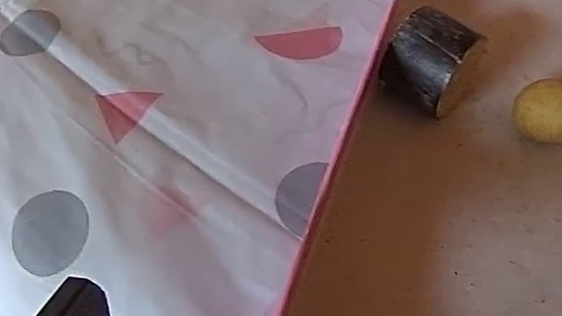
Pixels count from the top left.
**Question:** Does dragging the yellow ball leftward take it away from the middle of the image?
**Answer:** No

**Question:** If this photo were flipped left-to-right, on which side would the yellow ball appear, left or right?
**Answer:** Left

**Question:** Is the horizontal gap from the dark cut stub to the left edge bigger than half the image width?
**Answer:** Yes

